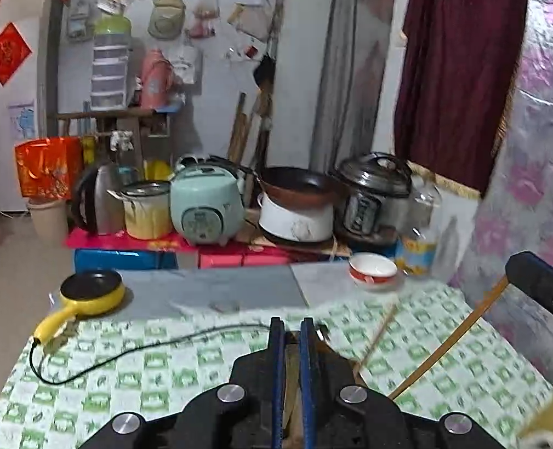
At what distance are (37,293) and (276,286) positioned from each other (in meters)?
1.267

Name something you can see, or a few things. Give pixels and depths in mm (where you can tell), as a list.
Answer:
- green checked tablecloth (99, 380): 441 mm
- thin wooden chopstick (291, 410)

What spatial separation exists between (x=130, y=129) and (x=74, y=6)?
1153mm

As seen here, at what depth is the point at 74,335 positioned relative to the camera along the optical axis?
0.541m

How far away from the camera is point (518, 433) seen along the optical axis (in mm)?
339

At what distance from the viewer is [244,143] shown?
2374 millimetres

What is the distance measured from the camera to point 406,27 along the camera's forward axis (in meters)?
0.986

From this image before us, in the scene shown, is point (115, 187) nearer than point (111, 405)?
No

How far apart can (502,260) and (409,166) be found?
512 millimetres

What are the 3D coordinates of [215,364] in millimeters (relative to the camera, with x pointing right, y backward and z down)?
(-103, -520, 231)

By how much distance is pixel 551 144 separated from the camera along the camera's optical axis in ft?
1.689

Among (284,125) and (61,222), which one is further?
(284,125)

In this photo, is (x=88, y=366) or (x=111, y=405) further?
(x=88, y=366)

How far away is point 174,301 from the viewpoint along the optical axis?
0.705 metres

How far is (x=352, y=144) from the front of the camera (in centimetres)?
233.2

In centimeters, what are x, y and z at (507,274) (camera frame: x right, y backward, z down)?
(12.9, -15.6, 2.7)

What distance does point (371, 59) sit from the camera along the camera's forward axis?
7.124ft

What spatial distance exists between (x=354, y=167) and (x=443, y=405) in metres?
0.765
